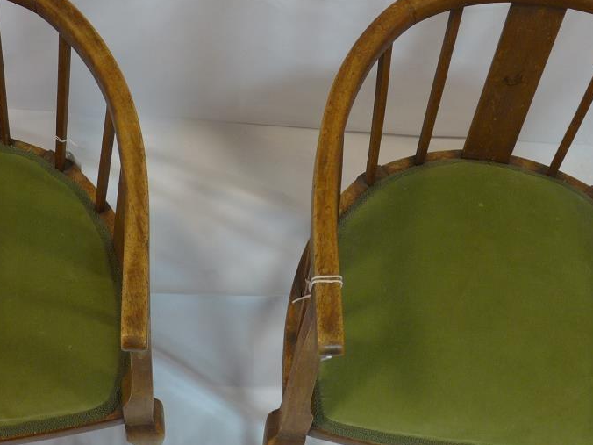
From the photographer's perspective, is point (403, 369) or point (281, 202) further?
point (281, 202)

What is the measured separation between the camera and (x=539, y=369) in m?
0.97

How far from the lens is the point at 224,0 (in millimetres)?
1253

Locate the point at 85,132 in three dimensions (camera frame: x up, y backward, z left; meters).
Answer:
(0.16, -1.48, 0.39)

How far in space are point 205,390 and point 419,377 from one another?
464mm

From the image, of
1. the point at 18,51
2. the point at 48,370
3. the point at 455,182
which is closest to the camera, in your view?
the point at 48,370

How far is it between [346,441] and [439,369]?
13 centimetres

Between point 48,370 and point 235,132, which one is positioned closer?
point 48,370

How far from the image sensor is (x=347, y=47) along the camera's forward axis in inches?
52.8

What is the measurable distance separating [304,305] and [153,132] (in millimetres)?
698

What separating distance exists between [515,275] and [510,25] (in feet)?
0.98

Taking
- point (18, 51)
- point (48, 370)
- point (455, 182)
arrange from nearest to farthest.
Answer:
point (48, 370) < point (455, 182) < point (18, 51)

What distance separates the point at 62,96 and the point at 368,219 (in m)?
0.41

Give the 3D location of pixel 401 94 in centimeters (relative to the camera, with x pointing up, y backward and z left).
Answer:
(22, -146, -18)

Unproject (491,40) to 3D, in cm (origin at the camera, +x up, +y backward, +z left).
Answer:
(29, -135, -31)

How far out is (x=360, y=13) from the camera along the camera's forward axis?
1274 mm

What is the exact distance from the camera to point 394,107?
4.90 ft

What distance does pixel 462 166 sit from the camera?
1.11 metres

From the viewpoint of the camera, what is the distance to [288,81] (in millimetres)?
1420

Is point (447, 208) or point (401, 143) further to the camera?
point (401, 143)

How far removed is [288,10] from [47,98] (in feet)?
1.56

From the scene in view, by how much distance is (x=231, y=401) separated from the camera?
130 centimetres

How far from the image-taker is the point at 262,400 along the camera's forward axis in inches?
51.6
